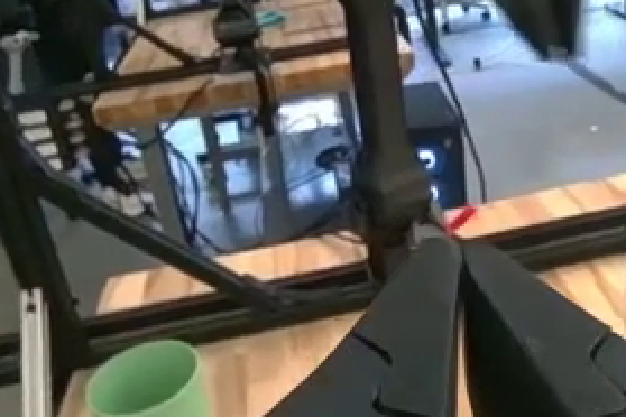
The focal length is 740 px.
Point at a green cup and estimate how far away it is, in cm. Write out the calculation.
Location: (149, 386)
Endpoints: (88, 384), (205, 384)
Size in pixels = 205 - 88 = 117 px
Actual size ≈ 9.3 cm
Depth = focal length * actual size / size in pixels = 740 * 9.3 / 117 = 58.8 cm
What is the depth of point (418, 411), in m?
0.06
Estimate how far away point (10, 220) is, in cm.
70.6
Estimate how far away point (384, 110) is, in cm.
72.2
